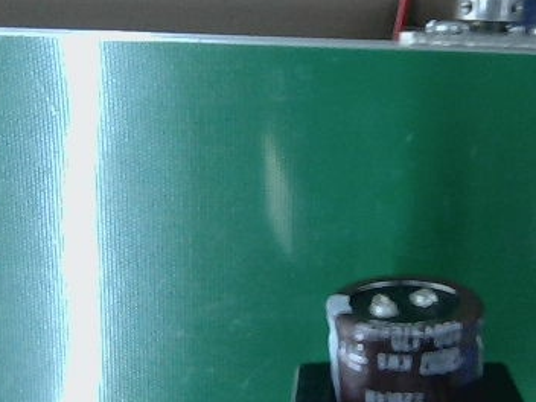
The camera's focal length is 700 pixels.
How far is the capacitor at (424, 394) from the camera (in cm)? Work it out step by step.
Physical size ≈ 2.7 cm
Edges: (335, 394), (475, 394)
Size in the image = 475 - 335 = 140 px
Distance = focal length * physical size / size in the image = 700 * 2.7 / 140 = 13.5 cm
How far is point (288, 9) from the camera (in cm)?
26.4
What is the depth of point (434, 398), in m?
0.126
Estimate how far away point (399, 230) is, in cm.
20.6
